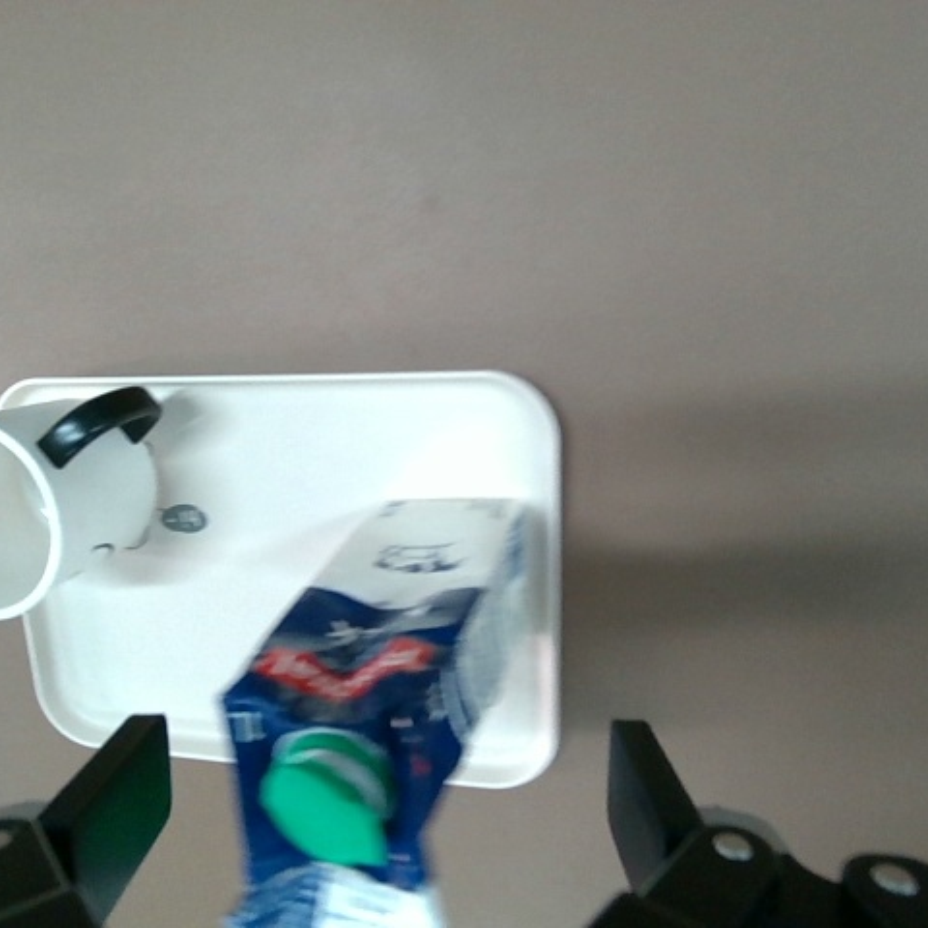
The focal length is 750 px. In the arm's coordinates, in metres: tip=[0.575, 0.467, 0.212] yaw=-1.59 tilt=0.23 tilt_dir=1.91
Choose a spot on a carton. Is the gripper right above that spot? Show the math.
Carton: at (372, 716)
Spot straight below the gripper: (492, 546)
Error right in the picture ~ -0.015 m
Error up in the picture ~ -0.012 m
Picture right, in the arm's axes = (cos(yaw), sin(yaw)) = (cos(-1.59), sin(-1.59)) = (-0.019, -1.000)
Picture up, in the arm's axes = (-sin(yaw), cos(yaw)) = (1.000, -0.019)
Move = error right * picture right + error up * picture up = -0.015 * (-0.019, -1.000) + (-0.012) * (1.000, -0.019) = (-0.012, 0.015) m
Target = tip + move = (0.575, 0.467) + (-0.012, 0.015) = (0.563, 0.482) m
Length of the move = sqrt((-0.012)**2 + 0.015**2) = 0.019 m
Lined up (within 0.02 m)? 0.019 < 0.02, so yes
